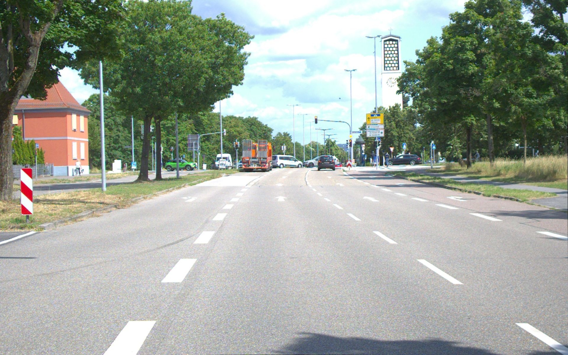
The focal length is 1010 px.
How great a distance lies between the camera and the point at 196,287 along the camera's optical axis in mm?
11756

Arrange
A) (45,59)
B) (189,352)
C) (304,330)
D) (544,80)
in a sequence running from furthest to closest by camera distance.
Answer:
(544,80), (45,59), (304,330), (189,352)

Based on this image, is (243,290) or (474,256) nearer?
(243,290)

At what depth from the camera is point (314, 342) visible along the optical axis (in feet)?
27.1

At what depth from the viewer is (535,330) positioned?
909 centimetres

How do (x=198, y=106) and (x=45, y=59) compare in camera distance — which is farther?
(x=198, y=106)

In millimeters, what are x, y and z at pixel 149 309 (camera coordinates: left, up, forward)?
(1312, -1340, 10054)

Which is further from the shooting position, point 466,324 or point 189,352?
point 466,324

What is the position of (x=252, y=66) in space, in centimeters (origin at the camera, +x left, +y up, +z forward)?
(192, 685, 6507)

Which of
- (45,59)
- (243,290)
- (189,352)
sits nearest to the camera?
(189,352)

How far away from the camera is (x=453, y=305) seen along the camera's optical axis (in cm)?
1058

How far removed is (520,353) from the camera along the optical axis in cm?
805

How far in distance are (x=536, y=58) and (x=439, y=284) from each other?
42.3 metres

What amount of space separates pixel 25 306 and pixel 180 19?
49.1 meters

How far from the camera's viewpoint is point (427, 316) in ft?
32.2

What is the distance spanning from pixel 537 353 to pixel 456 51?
62.9 meters

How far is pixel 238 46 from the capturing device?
6207cm

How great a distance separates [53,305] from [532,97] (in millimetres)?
42278

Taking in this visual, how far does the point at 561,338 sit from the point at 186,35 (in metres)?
49.0

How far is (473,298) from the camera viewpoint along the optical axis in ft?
36.5

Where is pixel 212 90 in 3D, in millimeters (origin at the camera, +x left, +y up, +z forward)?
(4315, 5132, 62528)

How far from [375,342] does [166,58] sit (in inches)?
1956

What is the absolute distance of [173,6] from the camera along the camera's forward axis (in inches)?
2332
